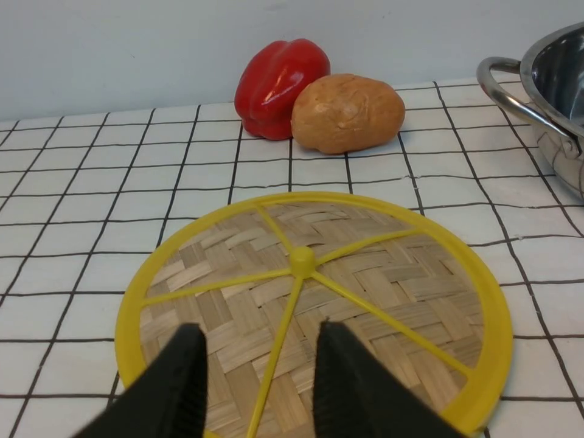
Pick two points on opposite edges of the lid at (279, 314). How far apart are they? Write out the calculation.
True size ~ 21.4 cm
Endpoints: (118, 317), (507, 311)
Size in the image = sqrt((507 - 118)**2 + (317 - 311)**2) = 389 px
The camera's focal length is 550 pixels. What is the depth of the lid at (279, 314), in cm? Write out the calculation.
Distance = focal length * true size / size in the image = 550 * 21.4 / 389 = 30.3 cm
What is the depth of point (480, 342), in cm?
27.6
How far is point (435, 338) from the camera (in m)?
0.28
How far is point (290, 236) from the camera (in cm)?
33.5
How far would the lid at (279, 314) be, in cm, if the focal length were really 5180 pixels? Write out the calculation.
Distance = focal length * true size / size in the image = 5180 * 21.4 / 389 = 285.0 cm
